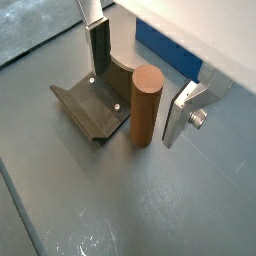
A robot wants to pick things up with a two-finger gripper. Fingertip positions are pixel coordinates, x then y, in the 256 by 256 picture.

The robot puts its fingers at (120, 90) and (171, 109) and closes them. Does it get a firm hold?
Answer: Yes

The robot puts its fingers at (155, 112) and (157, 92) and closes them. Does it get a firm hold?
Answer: No

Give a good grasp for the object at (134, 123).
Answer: [[123, 95], [167, 104]]

